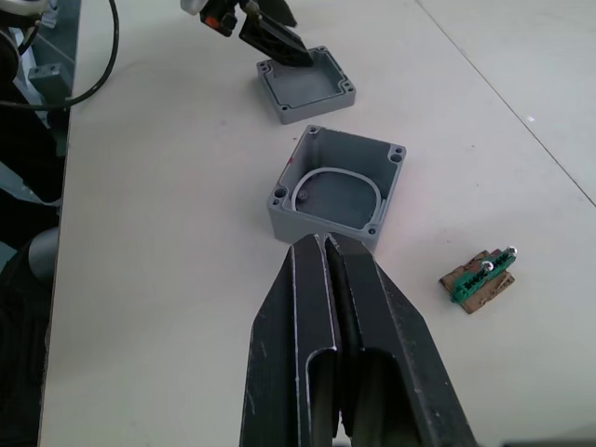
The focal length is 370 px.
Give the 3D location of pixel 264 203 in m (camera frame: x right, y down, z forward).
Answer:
(-0.024, -0.013, 0.278)

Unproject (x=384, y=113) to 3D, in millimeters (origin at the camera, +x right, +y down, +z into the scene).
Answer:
(80, -97, 328)

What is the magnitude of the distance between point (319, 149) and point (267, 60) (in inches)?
5.60

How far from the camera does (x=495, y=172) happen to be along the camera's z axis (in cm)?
28.5

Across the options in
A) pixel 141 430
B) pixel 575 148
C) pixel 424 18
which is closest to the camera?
pixel 141 430

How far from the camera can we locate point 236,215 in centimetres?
27.3

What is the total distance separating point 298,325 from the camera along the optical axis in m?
0.06

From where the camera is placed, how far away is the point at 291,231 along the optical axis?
240mm

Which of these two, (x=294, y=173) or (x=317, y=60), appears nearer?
(x=294, y=173)

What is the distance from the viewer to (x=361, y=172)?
27.1 cm

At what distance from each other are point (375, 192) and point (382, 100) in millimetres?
127

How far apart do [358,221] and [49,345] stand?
216 millimetres

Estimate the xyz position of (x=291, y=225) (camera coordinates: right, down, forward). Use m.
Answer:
(-0.003, 0.003, 0.234)

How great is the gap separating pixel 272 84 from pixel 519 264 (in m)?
0.25

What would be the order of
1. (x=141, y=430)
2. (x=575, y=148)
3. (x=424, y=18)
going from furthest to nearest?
(x=424, y=18)
(x=575, y=148)
(x=141, y=430)

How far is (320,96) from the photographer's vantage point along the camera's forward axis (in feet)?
1.10

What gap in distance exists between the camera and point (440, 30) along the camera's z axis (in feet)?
1.31

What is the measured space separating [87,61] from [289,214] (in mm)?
319

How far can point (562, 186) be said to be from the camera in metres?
0.28

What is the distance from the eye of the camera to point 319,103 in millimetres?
321

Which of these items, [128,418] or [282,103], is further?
[282,103]

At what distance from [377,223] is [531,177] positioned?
16.1 cm

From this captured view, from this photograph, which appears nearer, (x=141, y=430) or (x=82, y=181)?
(x=141, y=430)
